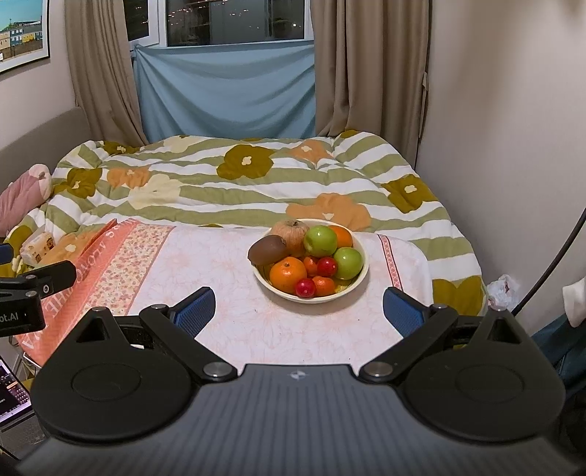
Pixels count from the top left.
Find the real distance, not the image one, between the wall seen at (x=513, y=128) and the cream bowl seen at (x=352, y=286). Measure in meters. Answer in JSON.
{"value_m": 0.849}
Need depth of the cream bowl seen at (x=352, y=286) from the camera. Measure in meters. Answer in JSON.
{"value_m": 0.397}
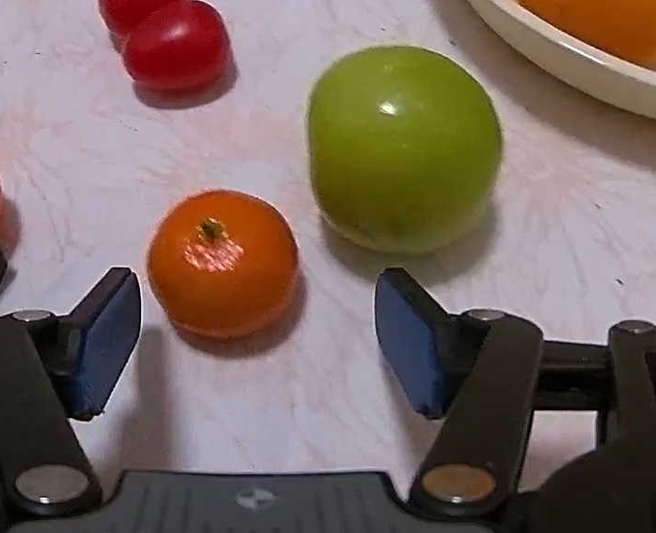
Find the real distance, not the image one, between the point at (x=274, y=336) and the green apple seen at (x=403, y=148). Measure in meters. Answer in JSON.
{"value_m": 0.058}
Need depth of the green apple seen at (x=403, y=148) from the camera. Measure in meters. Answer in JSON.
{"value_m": 0.155}
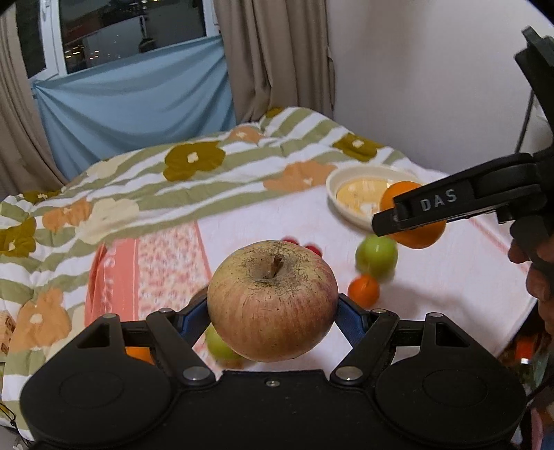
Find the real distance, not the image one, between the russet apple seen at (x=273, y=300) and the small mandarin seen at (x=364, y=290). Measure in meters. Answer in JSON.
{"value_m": 0.180}
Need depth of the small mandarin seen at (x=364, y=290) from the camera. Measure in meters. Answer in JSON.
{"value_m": 0.262}
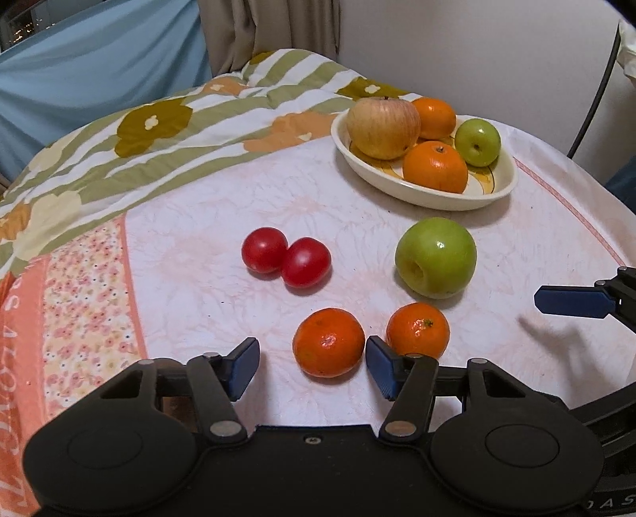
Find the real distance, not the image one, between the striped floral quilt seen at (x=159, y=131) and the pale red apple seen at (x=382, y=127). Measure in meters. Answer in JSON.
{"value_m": 0.696}
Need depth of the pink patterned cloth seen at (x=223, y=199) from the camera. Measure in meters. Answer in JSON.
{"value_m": 0.255}
